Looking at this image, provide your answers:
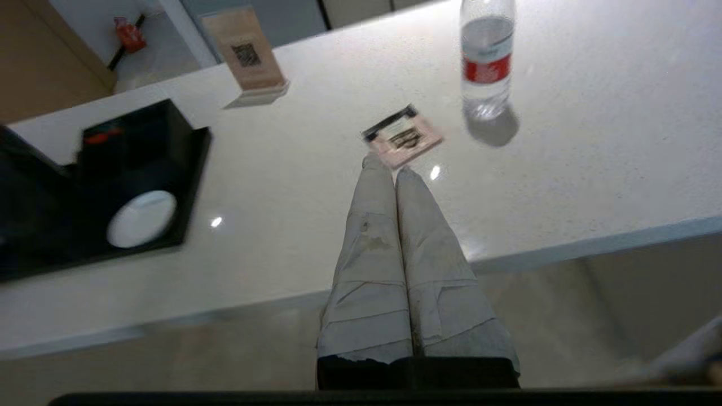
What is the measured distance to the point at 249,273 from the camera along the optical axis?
1.519 feet

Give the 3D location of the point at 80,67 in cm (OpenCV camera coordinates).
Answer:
(-193.2, -93.0, 246.7)

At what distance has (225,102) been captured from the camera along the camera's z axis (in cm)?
72.0

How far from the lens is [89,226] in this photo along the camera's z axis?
1.943ft

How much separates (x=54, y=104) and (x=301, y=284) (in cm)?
263.7

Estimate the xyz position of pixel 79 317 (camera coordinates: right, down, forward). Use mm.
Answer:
(-383, 154, 486)

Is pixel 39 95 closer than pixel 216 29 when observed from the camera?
No

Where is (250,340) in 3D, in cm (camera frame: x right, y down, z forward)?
(-41.1, 50.5, 133.2)

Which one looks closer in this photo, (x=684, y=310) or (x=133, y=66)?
(x=684, y=310)

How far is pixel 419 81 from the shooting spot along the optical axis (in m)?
0.612

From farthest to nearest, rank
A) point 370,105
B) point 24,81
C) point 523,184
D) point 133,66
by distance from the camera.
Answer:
1. point 133,66
2. point 24,81
3. point 370,105
4. point 523,184

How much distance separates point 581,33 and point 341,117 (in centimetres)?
41.4

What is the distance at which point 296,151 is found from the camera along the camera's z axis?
58.1 cm

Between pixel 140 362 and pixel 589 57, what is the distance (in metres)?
1.671

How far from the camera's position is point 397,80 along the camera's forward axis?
0.627m

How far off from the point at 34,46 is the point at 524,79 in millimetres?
2860

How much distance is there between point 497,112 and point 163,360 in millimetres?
1454

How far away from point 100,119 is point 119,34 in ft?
9.986

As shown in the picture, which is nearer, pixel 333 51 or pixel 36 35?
pixel 333 51

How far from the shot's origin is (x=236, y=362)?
1296 millimetres

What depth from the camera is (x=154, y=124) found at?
0.586 metres

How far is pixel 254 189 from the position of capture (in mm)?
552

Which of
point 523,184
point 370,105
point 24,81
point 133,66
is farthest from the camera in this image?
point 133,66
